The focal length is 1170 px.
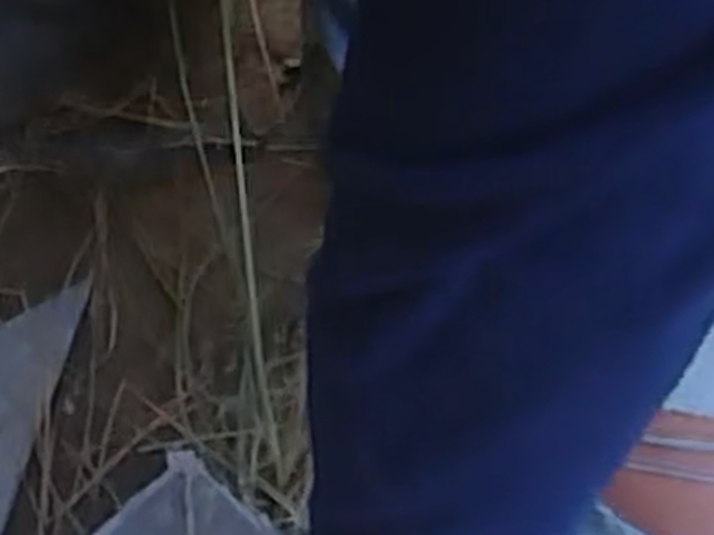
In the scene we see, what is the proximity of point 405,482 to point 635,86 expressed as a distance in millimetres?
128

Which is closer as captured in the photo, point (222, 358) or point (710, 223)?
point (710, 223)

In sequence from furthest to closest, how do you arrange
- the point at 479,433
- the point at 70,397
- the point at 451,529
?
the point at 70,397
the point at 451,529
the point at 479,433

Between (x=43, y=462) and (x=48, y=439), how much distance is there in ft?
0.042

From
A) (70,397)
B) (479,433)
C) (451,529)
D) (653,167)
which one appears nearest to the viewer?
(653,167)

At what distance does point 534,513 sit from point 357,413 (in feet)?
0.161

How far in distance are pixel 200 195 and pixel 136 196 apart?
0.119 ft

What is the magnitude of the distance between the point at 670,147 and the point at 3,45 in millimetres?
531

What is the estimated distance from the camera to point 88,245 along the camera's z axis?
641 millimetres

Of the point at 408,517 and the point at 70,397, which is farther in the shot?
the point at 70,397

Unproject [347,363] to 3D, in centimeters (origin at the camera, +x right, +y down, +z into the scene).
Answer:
(-0.2, 2.4, 28.6)

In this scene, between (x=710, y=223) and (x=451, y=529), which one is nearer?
(x=710, y=223)

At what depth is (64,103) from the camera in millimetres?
694

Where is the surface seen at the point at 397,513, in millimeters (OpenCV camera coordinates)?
(10, 63, 301)

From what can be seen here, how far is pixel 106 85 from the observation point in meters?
0.708

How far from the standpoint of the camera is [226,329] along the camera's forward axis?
62.9 centimetres

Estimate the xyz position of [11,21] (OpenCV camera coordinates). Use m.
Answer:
(-0.198, -0.141, 0.662)

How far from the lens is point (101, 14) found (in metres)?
0.695

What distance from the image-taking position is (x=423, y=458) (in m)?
0.280

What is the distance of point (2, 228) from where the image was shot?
0.634 meters

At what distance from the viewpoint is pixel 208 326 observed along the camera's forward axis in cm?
63.3

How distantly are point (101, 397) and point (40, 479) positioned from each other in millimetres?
53

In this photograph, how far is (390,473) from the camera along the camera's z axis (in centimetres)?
29.2
